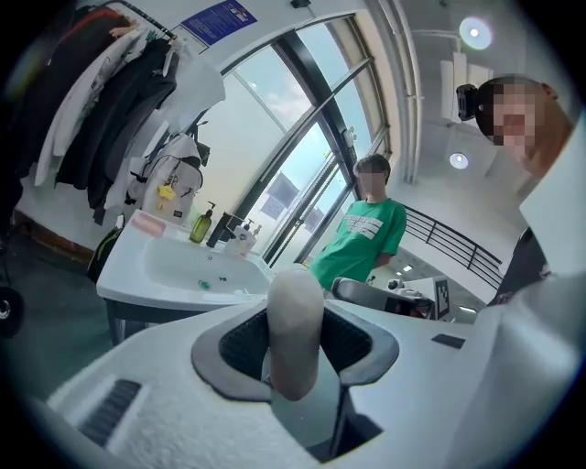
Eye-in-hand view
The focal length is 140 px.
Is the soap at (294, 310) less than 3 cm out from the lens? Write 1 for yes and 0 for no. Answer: 0
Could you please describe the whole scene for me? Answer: A pale, rounded gripper part stands in the foreground, with a white basin and several pump bottles behind it. Clothes and a light-coloured backpack hang on the left, beside tall windows. A person in a green T-shirt stands near the windows, and another person wearing a dark cap with a device on it leans in at the right.
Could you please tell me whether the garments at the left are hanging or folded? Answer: The garments at the left are hanging from a rail.
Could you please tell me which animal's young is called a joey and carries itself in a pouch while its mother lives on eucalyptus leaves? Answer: The koala
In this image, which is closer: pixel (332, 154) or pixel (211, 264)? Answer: Pixel (211, 264).
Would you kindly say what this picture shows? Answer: It shows a fisheye view over a gripper of a room with a white sink, a clothes rail, tall windows and two people.
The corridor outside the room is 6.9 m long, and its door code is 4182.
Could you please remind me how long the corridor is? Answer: The corridor is 6.9 m long.
